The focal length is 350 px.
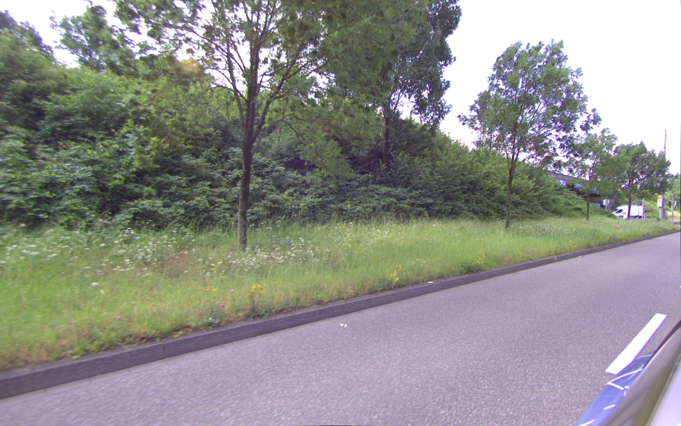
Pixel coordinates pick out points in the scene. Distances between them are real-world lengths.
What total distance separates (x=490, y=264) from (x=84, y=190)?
34.3ft

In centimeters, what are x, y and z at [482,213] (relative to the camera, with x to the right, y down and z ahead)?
(855, 27, 2052)

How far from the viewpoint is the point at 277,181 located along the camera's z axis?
1398 centimetres

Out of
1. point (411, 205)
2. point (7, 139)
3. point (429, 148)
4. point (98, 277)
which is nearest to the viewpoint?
point (98, 277)

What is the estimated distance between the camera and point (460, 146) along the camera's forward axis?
1188 inches

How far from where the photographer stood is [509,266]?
862 cm

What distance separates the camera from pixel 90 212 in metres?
9.43

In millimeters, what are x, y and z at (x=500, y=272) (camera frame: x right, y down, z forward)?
(3895, 1456, 8339)

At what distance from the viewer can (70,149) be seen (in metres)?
9.24

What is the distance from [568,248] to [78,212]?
14.9m

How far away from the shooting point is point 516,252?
10052 millimetres

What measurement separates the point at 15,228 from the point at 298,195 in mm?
8867

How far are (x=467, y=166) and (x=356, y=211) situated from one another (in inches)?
421

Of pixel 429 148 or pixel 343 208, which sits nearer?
pixel 343 208

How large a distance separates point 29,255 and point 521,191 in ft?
88.2

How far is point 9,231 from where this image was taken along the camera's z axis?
6629mm

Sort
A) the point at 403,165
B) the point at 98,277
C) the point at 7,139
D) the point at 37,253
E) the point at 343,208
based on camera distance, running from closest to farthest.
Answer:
the point at 98,277 → the point at 37,253 → the point at 7,139 → the point at 343,208 → the point at 403,165

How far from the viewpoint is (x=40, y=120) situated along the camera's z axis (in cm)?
1058

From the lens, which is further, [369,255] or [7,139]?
[7,139]

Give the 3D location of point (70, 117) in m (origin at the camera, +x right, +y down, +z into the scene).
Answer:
(-8.17, -2.71, 10.82)

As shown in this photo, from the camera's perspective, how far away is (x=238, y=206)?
11917 mm

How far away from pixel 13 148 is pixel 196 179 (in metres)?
4.78

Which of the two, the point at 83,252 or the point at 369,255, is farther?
the point at 369,255
